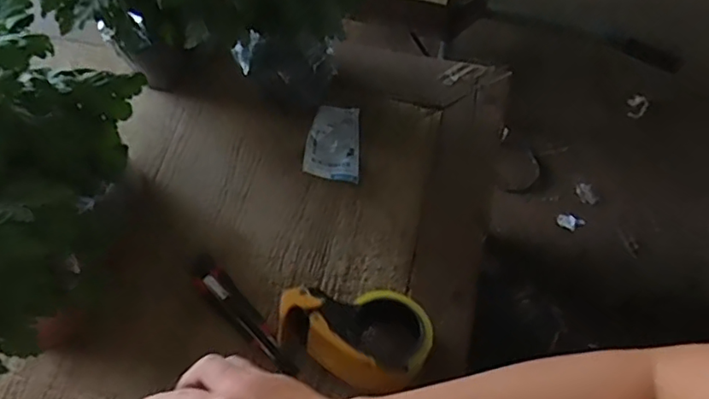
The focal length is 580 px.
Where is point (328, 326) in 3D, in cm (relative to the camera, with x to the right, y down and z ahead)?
(-2.9, 14.2, 64.6)

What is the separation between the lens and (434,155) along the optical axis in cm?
82.1

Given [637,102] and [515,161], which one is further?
[637,102]

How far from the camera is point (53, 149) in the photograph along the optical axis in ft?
1.804

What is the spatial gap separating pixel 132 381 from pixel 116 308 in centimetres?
9.0

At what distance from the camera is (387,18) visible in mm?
1131

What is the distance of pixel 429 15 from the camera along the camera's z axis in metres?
1.151

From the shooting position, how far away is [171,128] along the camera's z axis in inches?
32.95

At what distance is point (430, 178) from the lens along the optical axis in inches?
31.80

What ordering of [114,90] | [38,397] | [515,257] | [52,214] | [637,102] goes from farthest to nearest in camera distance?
1. [637,102]
2. [515,257]
3. [38,397]
4. [114,90]
5. [52,214]

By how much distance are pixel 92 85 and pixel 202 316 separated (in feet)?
0.979

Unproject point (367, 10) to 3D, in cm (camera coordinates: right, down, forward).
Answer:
(2.6, -36.7, 112.9)

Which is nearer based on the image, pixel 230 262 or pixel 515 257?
pixel 230 262

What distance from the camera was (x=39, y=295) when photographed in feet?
1.768

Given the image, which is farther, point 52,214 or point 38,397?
point 38,397

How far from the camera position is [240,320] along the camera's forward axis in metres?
0.719

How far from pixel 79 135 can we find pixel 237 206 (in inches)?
9.84

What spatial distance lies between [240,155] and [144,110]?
0.543 feet

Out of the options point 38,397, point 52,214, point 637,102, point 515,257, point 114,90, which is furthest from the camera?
point 637,102

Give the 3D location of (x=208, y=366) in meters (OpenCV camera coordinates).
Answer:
(-0.100, 0.115, 0.398)

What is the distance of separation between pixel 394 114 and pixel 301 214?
19.7 centimetres

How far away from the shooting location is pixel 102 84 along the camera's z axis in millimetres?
628

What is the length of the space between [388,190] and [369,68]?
0.182m
